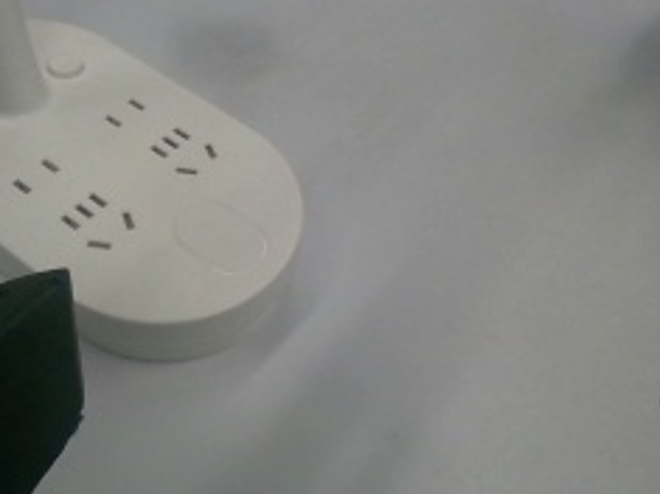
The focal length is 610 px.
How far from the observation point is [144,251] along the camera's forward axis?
0.676ft

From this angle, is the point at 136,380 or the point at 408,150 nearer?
the point at 136,380

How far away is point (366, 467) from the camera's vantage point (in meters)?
0.211

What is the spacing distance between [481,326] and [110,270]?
0.145 metres

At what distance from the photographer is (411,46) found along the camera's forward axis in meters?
0.342

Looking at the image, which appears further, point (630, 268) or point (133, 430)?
point (630, 268)

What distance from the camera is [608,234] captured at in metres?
0.288

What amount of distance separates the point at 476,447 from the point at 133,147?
0.169 metres

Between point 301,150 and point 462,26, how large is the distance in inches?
5.66

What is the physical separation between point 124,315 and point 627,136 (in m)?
0.274

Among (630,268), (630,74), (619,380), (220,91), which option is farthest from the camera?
(630,74)

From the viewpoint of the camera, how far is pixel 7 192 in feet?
0.690

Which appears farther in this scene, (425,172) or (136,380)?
(425,172)

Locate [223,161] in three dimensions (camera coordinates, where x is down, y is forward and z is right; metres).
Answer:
(-0.033, 0.234, -0.041)

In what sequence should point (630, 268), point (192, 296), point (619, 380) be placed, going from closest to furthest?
point (192, 296) → point (619, 380) → point (630, 268)

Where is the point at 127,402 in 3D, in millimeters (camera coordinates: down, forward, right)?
(54, 209, -70)

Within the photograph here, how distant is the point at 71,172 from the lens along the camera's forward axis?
21.9cm

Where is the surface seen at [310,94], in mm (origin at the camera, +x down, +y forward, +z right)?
(-77, 309, -10)

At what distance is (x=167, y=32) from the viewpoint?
1.039 ft

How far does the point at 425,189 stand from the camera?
28.5 centimetres

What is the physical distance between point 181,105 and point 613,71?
25.6 cm

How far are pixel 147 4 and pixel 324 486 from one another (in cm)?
26.3

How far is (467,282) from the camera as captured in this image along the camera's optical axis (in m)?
0.260
